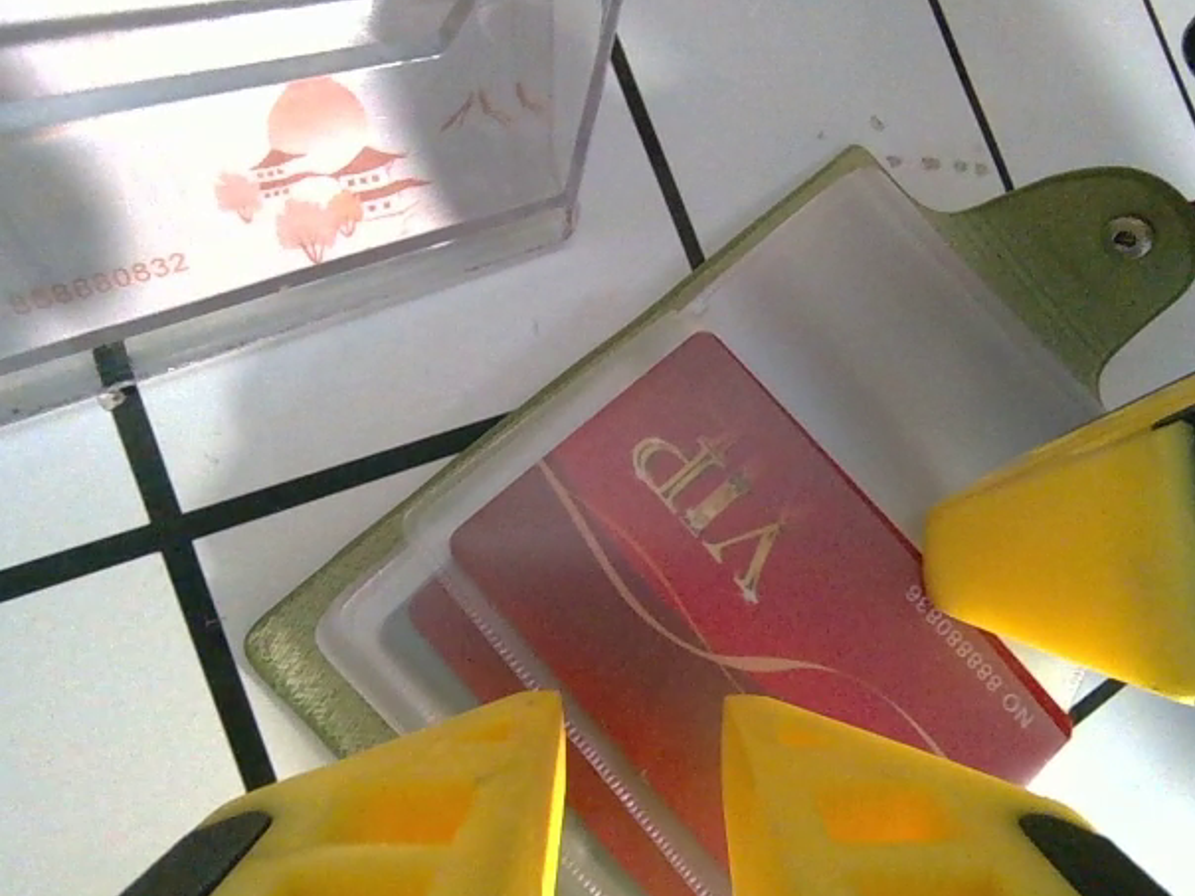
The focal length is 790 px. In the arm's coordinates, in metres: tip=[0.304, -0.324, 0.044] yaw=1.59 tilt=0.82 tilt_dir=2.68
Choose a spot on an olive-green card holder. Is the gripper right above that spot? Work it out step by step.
Olive-green card holder: pixel (1069, 248)
Where the gripper would land: (573, 716)
Error right in the image ≈ 0.134 m
Error up in the image ≈ 0.106 m
Image right, in the arm's axes = (cos(yaw), sin(yaw)) = (cos(1.59), sin(1.59)) = (-0.019, 1.000)
Image up, in the arm's axes = (-sin(yaw), cos(yaw)) = (-1.000, -0.019)
Move = error right × image right + error up × image up = 0.134 × (-0.019, 1.000) + 0.106 × (-1.000, -0.019) = (-0.109, 0.132) m
Target = tip + move = (0.304, -0.324) + (-0.109, 0.132) = (0.195, -0.192) m
Length of the move = √((-0.109)² + 0.132²) = 0.171 m
Lined up (within 0.02 m)? 0.171 ≥ 0.02, so no
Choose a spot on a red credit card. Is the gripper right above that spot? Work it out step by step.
Red credit card: pixel (750, 562)
Where the gripper would land: (573, 716)
Error right in the image ≈ 0.024 m
Error up in the image ≈ 0.023 m
Image right, in the arm's axes = (cos(yaw), sin(yaw)) = (cos(1.59), sin(1.59)) = (-0.019, 1.000)
Image up, in the arm's axes = (-sin(yaw), cos(yaw)) = (-1.000, -0.019)
Move = error right × image right + error up × image up = 0.024 × (-0.019, 1.000) + 0.023 × (-1.000, -0.019) = (-0.023, 0.024) m
Target = tip + move = (0.304, -0.324) + (-0.023, 0.024) = (0.281, -0.300) m
Length of the move = √((-0.023)² + 0.024²) = 0.033 m
Lined up (within 0.02 m)? 0.033 ≥ 0.02, so no
